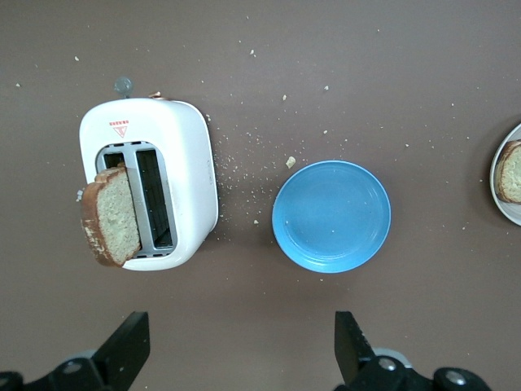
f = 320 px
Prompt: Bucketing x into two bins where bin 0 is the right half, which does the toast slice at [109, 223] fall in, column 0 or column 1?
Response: column 1

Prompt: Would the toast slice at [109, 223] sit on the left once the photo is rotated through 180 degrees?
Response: no

